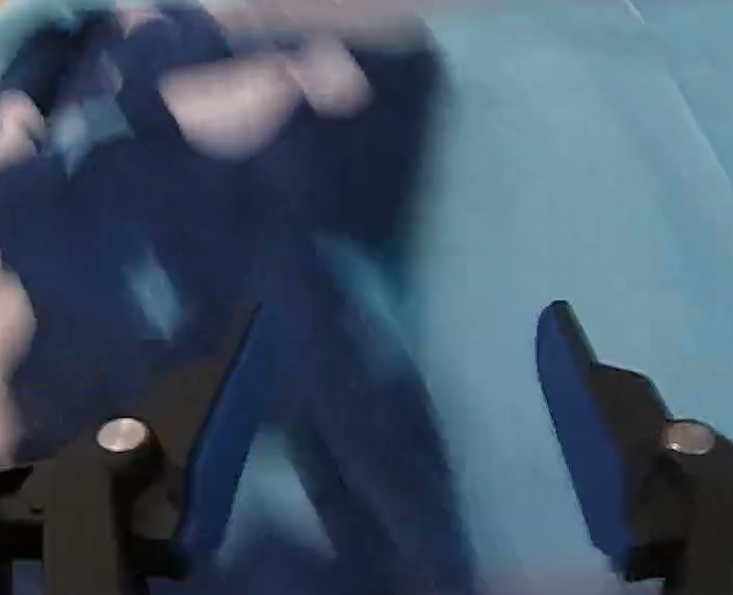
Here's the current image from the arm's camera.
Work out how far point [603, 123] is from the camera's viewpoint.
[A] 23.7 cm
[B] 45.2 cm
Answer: [A] 23.7 cm
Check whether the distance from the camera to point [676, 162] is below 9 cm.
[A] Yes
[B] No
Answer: [B] No
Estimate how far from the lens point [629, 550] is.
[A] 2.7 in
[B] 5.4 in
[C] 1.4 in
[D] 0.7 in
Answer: [A] 2.7 in
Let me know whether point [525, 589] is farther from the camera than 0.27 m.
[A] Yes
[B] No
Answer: [B] No
